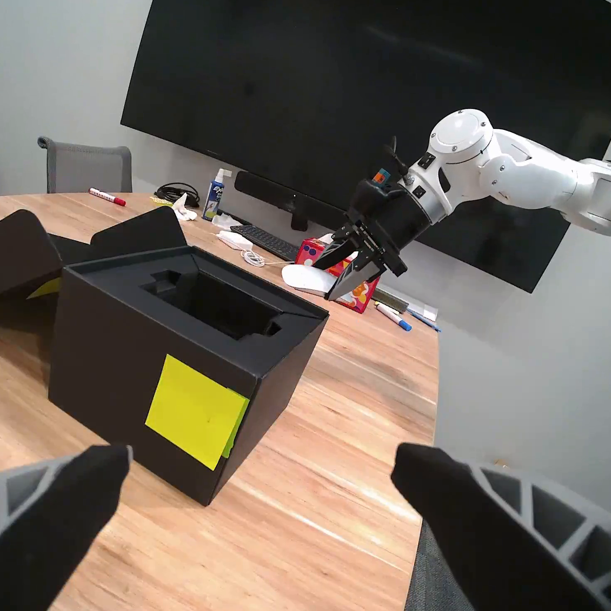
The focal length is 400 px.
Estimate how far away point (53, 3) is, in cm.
156.6
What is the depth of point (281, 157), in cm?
140.0
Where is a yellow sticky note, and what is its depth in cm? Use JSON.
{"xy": [193, 412], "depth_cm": 35.4}
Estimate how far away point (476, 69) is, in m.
1.10
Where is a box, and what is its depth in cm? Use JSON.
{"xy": [178, 353], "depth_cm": 33.7}
